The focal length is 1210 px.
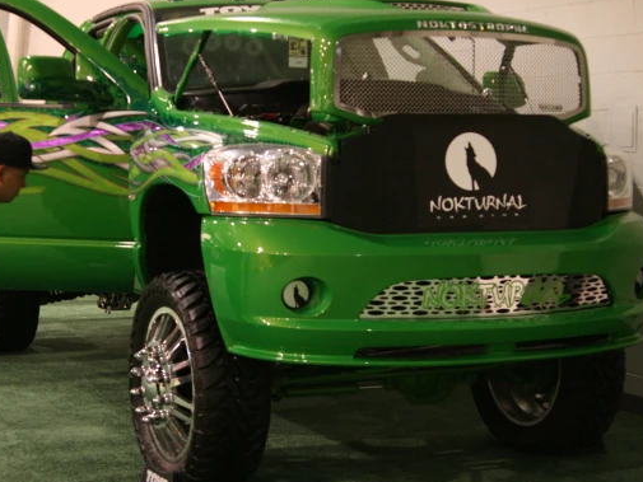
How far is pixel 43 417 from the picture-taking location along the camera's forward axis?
601 cm

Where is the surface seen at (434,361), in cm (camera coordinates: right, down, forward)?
(40, 43, 430)

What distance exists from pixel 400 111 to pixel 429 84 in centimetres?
23

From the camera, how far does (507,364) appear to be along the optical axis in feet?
16.3

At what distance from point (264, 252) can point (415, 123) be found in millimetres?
739

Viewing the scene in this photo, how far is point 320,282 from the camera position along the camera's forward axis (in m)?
4.16

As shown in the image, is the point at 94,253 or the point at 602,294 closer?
the point at 602,294

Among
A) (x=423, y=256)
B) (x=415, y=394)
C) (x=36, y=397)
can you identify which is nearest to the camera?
(x=423, y=256)

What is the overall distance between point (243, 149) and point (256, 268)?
0.47 m

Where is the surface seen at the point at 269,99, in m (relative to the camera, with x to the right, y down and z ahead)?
(-0.24, -0.64, 5.53)

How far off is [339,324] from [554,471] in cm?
150

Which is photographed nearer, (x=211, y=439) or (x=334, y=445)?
(x=211, y=439)

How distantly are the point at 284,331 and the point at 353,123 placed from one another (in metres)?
0.83

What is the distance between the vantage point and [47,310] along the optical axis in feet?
32.2

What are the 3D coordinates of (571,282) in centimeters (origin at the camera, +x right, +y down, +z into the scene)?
(93, 16, 452)

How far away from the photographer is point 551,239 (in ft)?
14.8

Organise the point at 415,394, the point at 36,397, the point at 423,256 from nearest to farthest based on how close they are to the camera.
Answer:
1. the point at 423,256
2. the point at 415,394
3. the point at 36,397

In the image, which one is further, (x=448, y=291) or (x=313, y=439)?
(x=313, y=439)

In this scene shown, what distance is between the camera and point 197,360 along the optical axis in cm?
442

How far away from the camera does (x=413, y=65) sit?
5.12 m

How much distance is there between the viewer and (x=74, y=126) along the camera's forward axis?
5774 millimetres

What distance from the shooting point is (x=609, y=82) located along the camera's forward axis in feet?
20.5

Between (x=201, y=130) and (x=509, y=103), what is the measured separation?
1.23m
